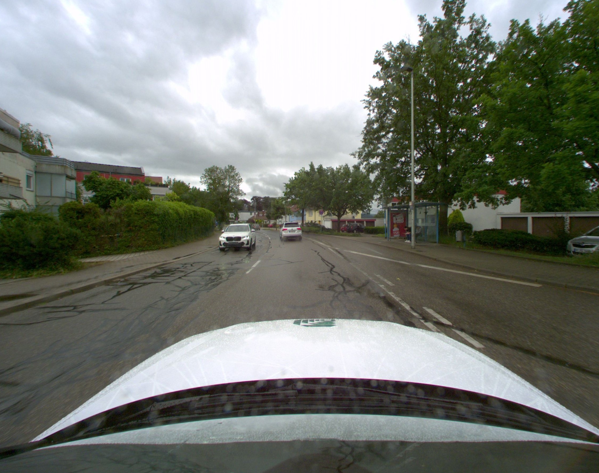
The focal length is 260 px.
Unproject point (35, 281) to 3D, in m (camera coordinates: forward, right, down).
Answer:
(7.64, -7.35, 1.23)

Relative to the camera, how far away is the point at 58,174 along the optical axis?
75.6ft

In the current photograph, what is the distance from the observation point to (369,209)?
3631 centimetres

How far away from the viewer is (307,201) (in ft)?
118

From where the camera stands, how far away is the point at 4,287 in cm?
702

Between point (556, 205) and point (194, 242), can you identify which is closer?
point (194, 242)

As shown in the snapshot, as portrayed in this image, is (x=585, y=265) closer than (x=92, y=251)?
Yes

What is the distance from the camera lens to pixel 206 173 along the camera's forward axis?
46.7 meters

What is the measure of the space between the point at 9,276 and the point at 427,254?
1401cm

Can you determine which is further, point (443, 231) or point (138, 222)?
point (443, 231)

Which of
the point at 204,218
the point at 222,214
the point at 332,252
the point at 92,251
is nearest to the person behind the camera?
the point at 332,252

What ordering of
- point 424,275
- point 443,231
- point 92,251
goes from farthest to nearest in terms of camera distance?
point 443,231
point 92,251
point 424,275

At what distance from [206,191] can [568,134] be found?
5896cm

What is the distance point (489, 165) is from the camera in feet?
31.3

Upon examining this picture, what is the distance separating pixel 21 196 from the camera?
16232 mm

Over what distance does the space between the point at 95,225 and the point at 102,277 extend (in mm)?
7090

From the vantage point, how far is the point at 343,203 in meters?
35.9

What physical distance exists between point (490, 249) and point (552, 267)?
4208 mm

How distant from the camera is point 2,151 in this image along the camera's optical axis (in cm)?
1527

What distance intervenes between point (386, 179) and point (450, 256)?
9.14 meters

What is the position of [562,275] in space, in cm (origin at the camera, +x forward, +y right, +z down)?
(593, 631, 93)

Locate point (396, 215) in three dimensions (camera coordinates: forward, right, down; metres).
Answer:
(18.26, 7.05, -1.51)

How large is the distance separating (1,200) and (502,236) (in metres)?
27.8
